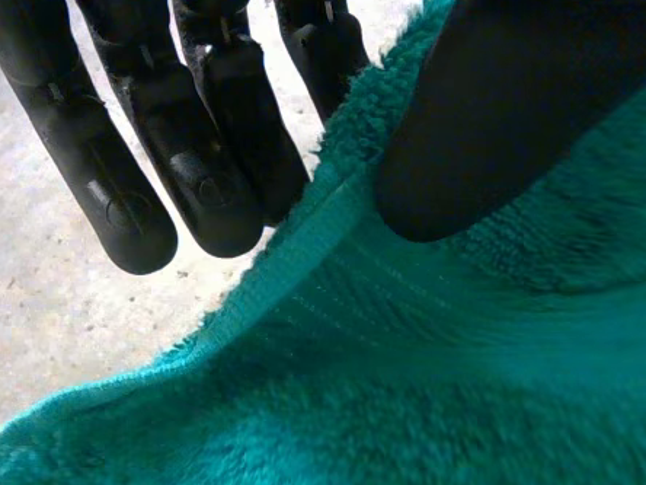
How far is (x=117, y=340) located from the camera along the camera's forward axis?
656 mm

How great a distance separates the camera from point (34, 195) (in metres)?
0.808

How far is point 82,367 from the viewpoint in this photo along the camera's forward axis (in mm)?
650

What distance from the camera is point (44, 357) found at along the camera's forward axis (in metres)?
0.670

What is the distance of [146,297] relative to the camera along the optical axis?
0.676 meters

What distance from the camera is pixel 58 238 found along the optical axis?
29.79 inches
